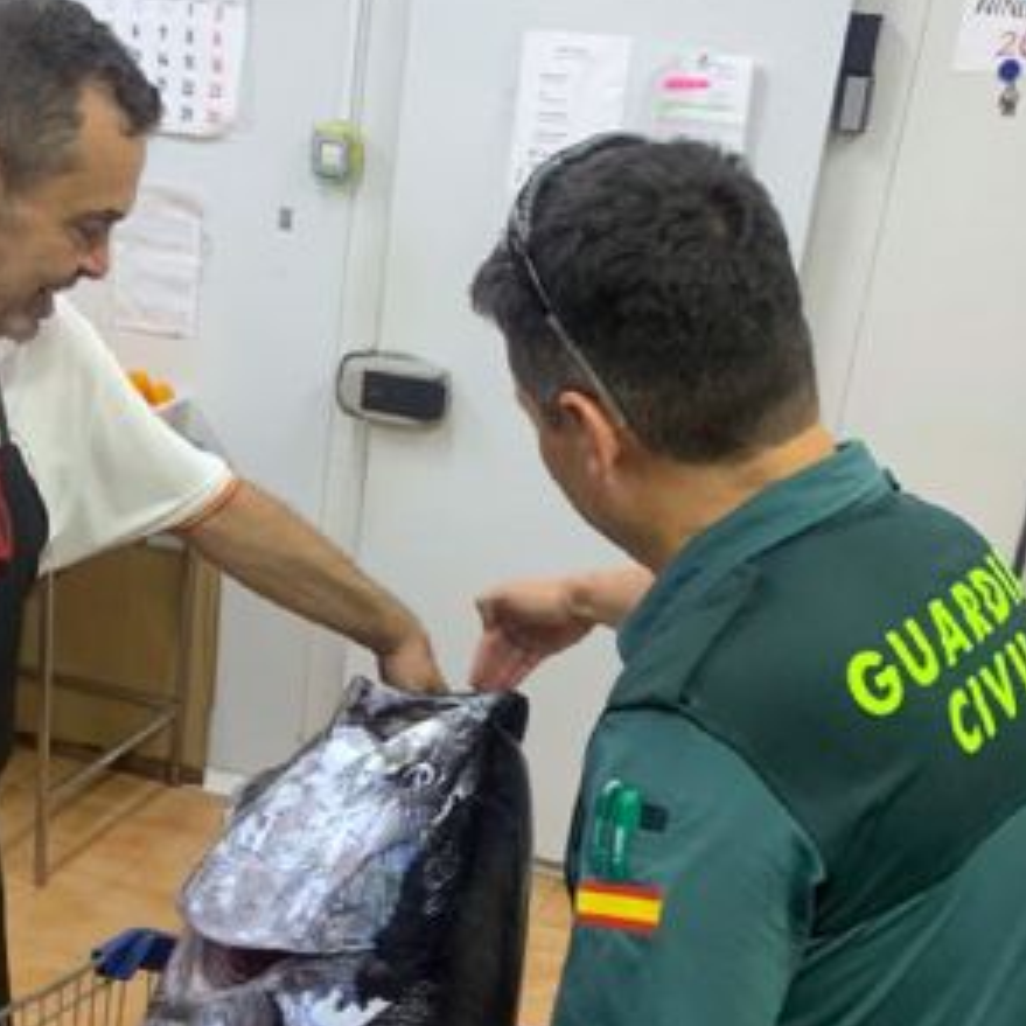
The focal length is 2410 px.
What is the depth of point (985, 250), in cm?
330.9
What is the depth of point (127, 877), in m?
3.705
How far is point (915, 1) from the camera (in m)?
3.217
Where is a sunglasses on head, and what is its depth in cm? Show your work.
Pixel: (530, 260)
Edges: (551, 155), (621, 425)
Size in the image = sqrt((621 - 551)^2 + (425 - 155)^2) = 279 px
Physical size: about 17.1 cm
Depth = focal length * physical size / size in the image = 2410 * 17.1 / 279 = 147.7 cm
